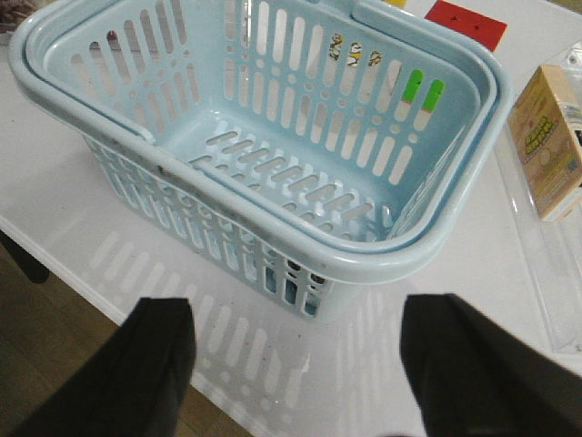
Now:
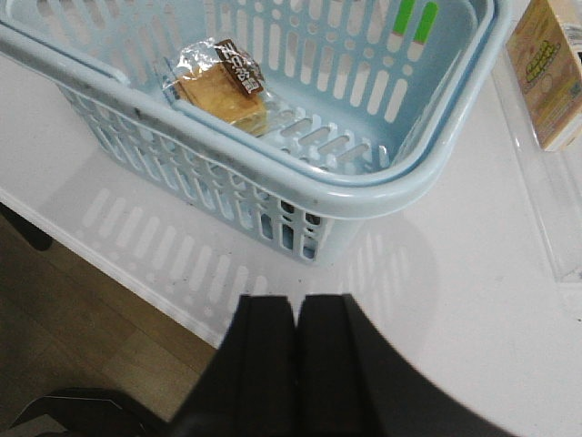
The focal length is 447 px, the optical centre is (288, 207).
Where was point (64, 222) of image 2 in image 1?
[71, 263]
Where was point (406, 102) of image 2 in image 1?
[410, 167]
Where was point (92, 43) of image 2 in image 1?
[117, 95]
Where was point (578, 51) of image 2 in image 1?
[575, 129]
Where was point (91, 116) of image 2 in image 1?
[110, 164]
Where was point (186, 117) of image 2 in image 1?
[206, 177]
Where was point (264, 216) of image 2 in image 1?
[268, 269]
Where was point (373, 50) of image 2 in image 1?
[381, 118]
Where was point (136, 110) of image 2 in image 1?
[159, 168]
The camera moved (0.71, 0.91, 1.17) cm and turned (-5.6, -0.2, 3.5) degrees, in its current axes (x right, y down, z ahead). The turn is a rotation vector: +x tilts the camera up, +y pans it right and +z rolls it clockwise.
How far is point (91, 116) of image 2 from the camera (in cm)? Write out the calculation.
Match in image 1: (110, 164)
Lens distortion: small
With the camera's turn undone = (110, 164) rotated by (5.6, 0.2, -3.5) degrees = (106, 131)
Parallax in x = 106 − 91 = 15 px
Pixels from centre = 106 − 288 = -182 px
Depth = (focal length × move right − pixels from centre × move ahead) / parallax = (447 × 0.71 − (-182) × 1.17) / 15 = (317.37 − (-212.94)) / 15 = 530.31 / 15 = 35.4 cm
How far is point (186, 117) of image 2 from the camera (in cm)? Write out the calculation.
Match in image 1: (206, 177)
Lens distortion: small
With the camera's turn undone = (206, 177) rotated by (5.6, 0.2, -3.5) degrees = (204, 138)
Parallax in y = 138 − 117 = 21 px
Pixels from centre = 138 − 207 = -69 px
Depth = (focal length × move down − pixels from centre × move ahead) / parallax = (447 × 0.91 − (-69) × 1.17) / 21 = (406.77 − (-80.73)) / 21 = 487.5 / 21 = 23.2 cm
